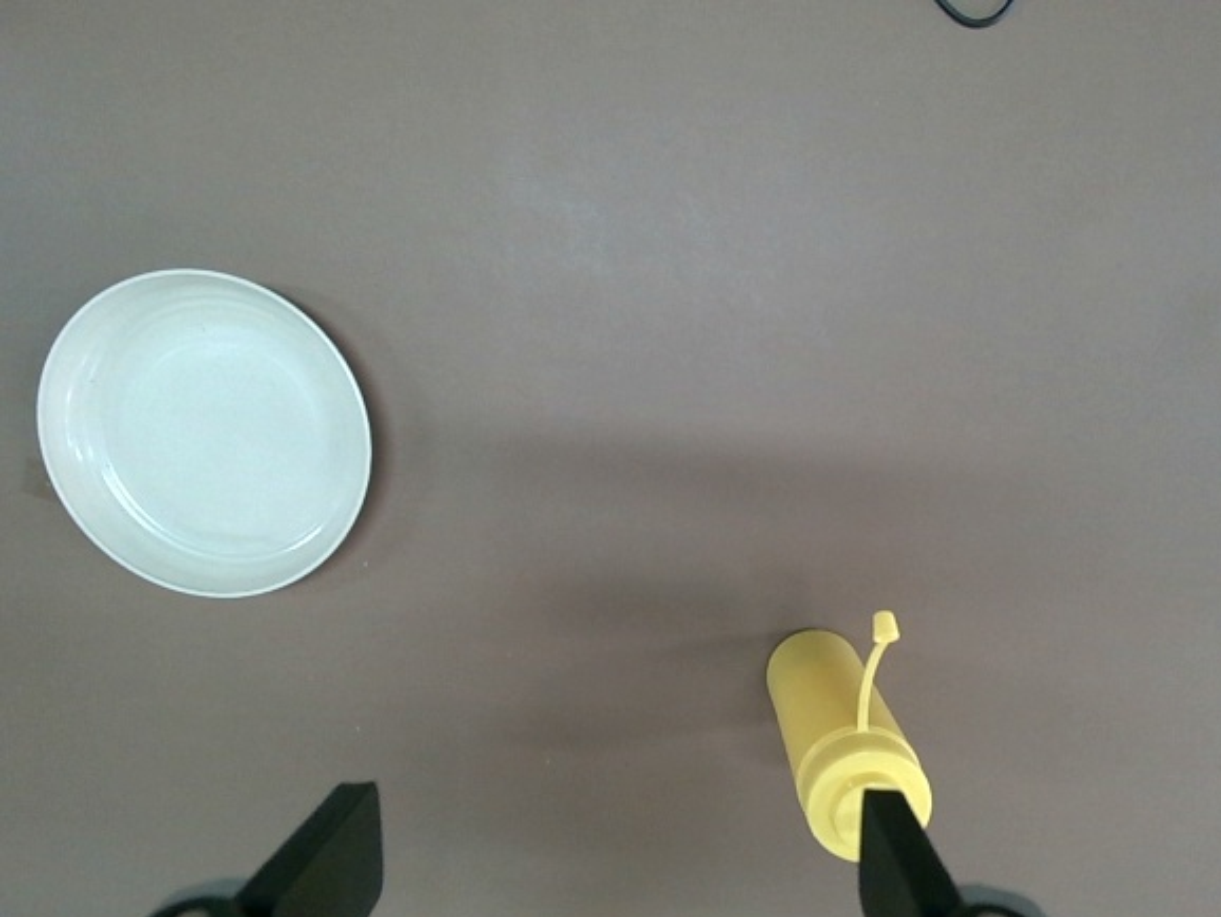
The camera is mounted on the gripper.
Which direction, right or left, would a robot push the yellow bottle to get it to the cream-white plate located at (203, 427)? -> Left.
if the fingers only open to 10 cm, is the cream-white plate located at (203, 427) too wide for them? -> Yes.
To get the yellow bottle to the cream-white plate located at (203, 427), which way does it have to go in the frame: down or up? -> Up.
